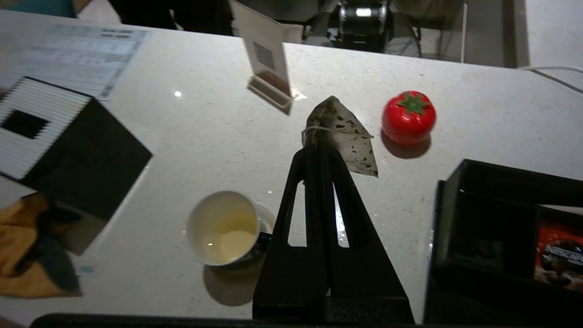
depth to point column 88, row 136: 37.7 cm
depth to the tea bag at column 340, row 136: 14.2 cm
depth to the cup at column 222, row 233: 36.8 cm
